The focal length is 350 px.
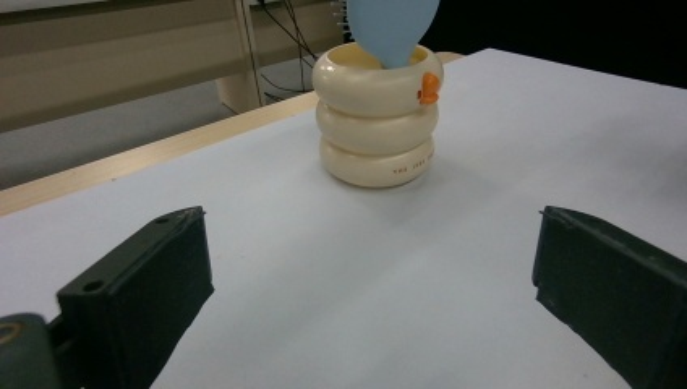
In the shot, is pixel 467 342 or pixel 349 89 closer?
pixel 467 342

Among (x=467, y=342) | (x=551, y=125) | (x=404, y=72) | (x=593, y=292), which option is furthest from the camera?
(x=551, y=125)

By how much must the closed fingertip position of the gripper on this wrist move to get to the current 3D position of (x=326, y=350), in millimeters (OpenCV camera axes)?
(-19, 77, 76)

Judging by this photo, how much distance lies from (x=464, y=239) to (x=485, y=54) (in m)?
0.465

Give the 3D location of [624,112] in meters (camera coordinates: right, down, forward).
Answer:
(0.324, -0.095, 0.402)

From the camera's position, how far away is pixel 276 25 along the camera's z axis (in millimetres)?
1636

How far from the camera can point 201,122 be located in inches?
80.06

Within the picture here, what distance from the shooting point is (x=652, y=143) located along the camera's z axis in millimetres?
347

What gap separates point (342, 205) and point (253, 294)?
10.4cm

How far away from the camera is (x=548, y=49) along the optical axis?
102.2 centimetres

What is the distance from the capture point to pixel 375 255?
24.4 centimetres

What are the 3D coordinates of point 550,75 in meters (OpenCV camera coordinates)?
(0.298, -0.173, 0.505)

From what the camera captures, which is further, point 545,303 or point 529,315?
point 529,315

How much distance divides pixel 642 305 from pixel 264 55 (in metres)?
1.804

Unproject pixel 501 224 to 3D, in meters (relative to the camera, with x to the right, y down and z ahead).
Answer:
(0.118, 0.022, 0.264)

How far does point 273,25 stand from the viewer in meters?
1.632

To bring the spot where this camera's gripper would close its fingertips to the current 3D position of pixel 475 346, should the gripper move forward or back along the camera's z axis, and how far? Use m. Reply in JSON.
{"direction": "forward", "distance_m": 0.076}

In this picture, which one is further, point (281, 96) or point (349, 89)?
point (281, 96)

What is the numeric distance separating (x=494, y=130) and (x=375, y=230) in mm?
208

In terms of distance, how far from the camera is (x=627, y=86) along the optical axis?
1.509 ft

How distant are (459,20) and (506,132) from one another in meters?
1.033

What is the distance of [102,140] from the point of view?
1915mm

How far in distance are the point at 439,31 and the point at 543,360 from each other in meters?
1.349

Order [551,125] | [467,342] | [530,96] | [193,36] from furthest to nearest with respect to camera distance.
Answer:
[193,36]
[530,96]
[551,125]
[467,342]

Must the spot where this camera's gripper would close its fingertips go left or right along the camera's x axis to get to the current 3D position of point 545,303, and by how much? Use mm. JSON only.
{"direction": "right", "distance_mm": 42}

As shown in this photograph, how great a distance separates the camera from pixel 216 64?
1571mm

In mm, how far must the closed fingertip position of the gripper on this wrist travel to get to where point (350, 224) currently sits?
158
